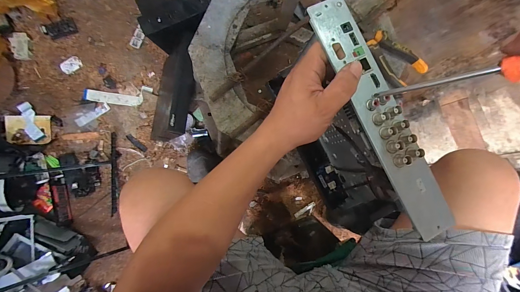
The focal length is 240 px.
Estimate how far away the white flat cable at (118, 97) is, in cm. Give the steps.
Opposite edges: (84, 97), (152, 93)
Physical size ≈ 22.5 cm
Size in pixels = √((152 − 84)² + (97 − 93)²) = 68 px
Distance = focal length × physical size / size in pixels = 240 × 22.5 / 68 = 79.4 cm
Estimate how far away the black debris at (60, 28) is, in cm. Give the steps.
Opposite edges: (44, 33), (75, 23)
Physical size ≈ 10.6 cm
Size in pixels = √((75 − 44)² + (33 − 23)²) = 33 px
Distance = focal length × physical size / size in pixels = 240 × 10.6 / 33 = 77.1 cm
